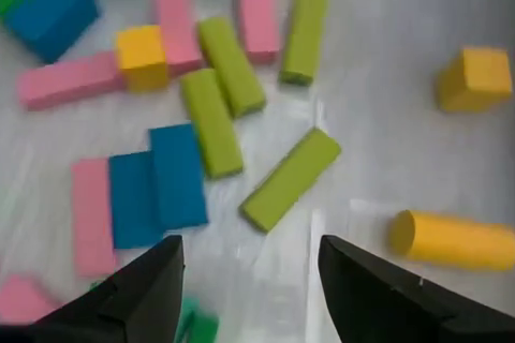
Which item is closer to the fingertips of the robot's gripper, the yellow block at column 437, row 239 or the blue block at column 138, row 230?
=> the blue block
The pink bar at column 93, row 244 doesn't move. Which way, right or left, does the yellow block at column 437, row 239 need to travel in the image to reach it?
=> left
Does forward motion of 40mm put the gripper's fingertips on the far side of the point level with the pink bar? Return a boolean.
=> false
